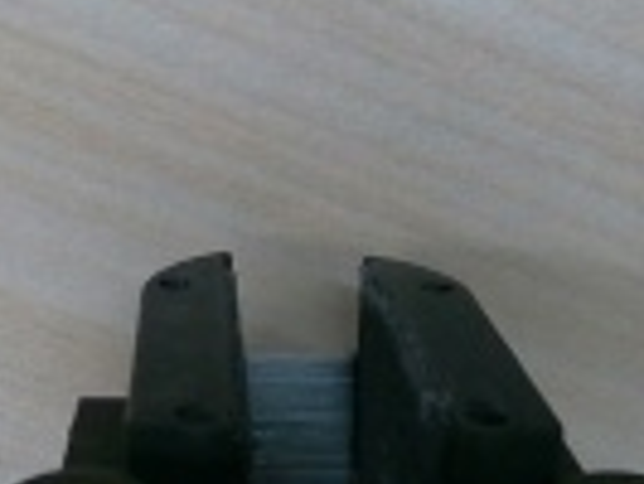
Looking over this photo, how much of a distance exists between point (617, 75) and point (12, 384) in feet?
0.24

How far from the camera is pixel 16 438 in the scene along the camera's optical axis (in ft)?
0.36

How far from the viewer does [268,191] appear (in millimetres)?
112

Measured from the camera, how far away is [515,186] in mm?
114

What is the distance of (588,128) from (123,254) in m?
0.05

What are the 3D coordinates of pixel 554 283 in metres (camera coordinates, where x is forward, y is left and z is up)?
(0.114, -0.024, -0.004)

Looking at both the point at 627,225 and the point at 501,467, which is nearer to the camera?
the point at 501,467

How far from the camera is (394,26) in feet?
0.37

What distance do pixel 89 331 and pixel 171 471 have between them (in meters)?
0.04

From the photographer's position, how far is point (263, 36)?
0.369 ft

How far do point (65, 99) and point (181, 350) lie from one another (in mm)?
43

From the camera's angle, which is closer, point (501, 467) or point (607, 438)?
point (501, 467)

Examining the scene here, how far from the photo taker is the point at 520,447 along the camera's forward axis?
73 mm

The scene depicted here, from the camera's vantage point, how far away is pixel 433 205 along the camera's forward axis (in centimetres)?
11.3

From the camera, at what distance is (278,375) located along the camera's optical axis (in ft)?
0.31

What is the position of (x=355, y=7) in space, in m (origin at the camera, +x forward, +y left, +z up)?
(0.113, -0.003, 0.025)

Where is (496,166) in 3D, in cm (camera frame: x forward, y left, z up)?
(11.4, -1.8, 0.8)

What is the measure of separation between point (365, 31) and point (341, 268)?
0.03m

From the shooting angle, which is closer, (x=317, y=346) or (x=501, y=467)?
(x=501, y=467)

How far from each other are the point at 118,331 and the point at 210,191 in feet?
0.06

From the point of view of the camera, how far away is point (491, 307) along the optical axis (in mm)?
113
